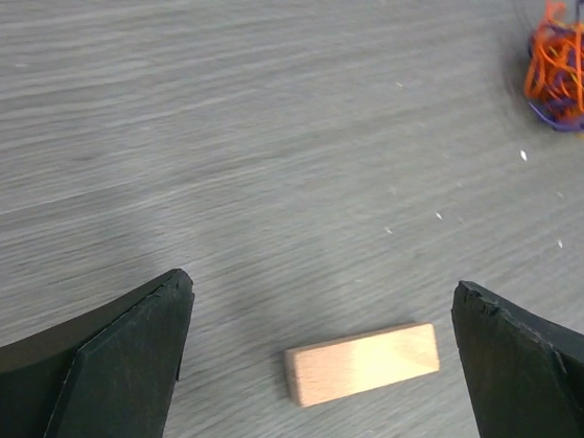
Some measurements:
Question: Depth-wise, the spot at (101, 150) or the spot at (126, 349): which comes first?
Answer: spot at (126, 349)

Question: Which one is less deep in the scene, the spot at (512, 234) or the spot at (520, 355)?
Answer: spot at (520, 355)

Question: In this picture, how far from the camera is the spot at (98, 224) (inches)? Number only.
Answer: 7.8

